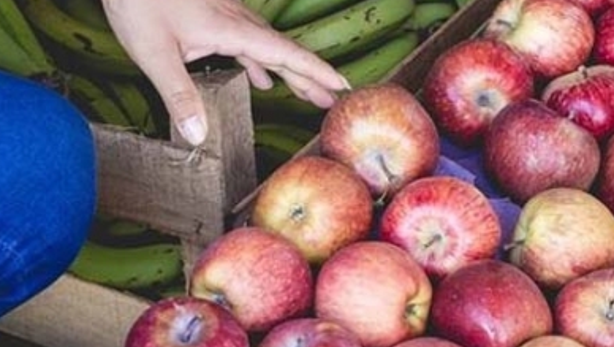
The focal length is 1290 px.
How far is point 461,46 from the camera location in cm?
227

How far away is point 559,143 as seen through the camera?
6.71 ft

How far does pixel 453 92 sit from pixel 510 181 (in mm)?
221

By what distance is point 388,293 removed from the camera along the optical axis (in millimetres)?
1730

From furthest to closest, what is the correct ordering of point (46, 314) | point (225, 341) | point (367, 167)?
point (46, 314)
point (367, 167)
point (225, 341)

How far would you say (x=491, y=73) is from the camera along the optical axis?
2.22 metres

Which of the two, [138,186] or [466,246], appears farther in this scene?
[138,186]

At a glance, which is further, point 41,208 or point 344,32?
point 344,32

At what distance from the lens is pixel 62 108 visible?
2120 mm

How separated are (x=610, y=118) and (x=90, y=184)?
866mm

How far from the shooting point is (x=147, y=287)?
8.24 feet

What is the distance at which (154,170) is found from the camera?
2.18 meters

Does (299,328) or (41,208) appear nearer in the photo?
(299,328)

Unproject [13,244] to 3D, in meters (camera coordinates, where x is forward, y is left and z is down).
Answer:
(1.99, 0.46, 0.11)

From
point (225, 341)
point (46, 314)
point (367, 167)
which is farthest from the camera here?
point (46, 314)

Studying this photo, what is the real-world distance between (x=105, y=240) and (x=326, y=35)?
0.64 meters

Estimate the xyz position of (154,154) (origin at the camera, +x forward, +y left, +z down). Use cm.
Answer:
(216, 26, -3)

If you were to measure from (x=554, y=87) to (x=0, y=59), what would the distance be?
1143 millimetres

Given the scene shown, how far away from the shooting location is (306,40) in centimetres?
276

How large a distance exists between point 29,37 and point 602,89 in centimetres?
123

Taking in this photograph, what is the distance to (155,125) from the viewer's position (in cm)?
268

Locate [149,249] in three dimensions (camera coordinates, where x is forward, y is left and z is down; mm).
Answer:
(2538, 313, 151)

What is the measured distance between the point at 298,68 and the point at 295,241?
0.82 feet
